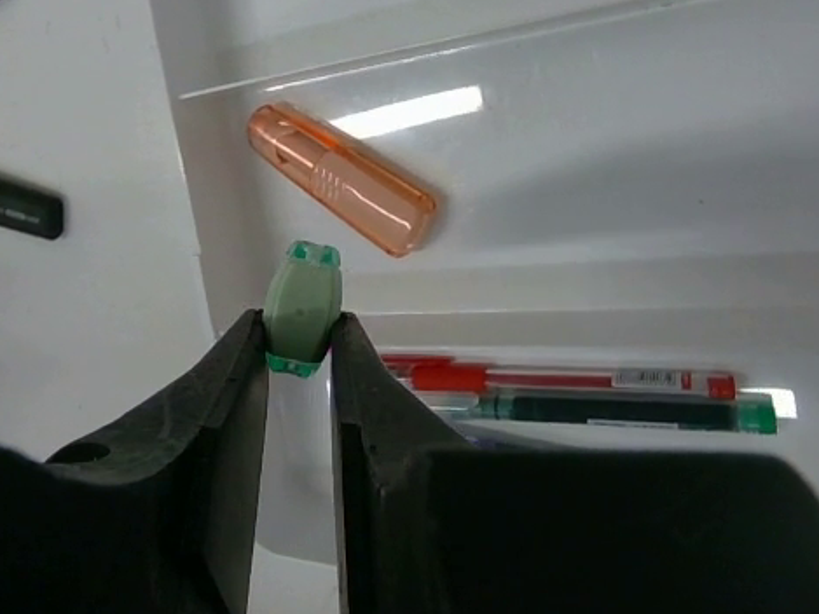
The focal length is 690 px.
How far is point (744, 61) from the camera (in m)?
0.206
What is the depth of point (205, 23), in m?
0.283
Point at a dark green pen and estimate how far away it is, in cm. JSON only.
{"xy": [626, 412], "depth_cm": 24.4}
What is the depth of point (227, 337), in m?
0.125
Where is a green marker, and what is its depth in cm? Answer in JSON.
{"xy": [306, 293], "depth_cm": 13.9}
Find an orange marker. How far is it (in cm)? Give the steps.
Pixel: (341, 180)
Edge pixels: (254, 114), (430, 234)
Apparent span = sqrt((430 - 254)^2 + (234 - 114)^2) = 213 px
Physical span: about 8.6 cm
Distance = focal length * physical span / apparent span = 690 * 8.6 / 213 = 27.9 cm
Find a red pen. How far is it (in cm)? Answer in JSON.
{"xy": [556, 381], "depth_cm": 25.5}
